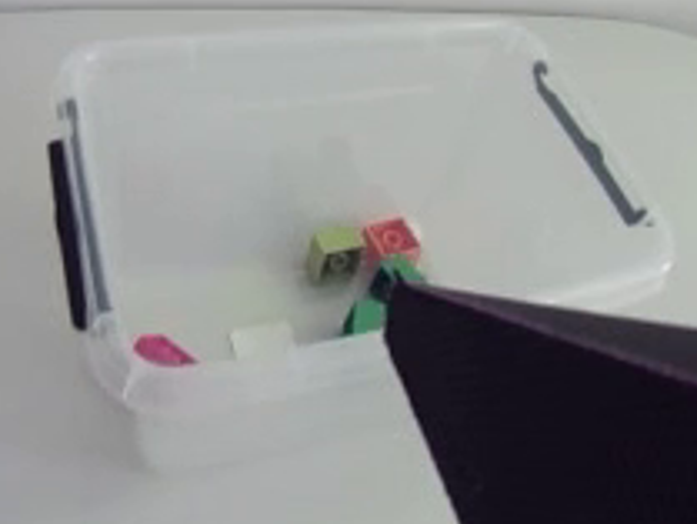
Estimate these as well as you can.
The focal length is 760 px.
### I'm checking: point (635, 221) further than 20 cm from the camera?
Yes.

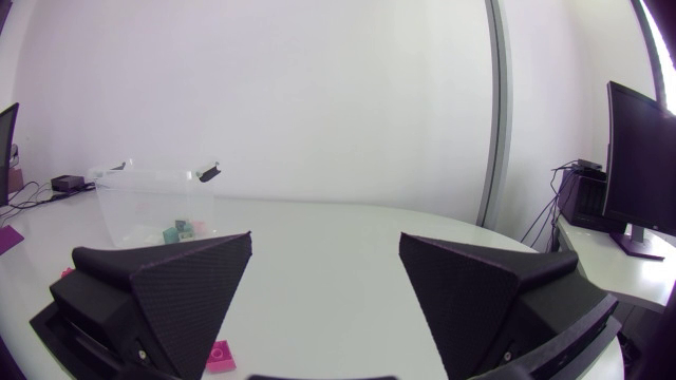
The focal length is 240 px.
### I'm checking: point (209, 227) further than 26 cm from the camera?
Yes.

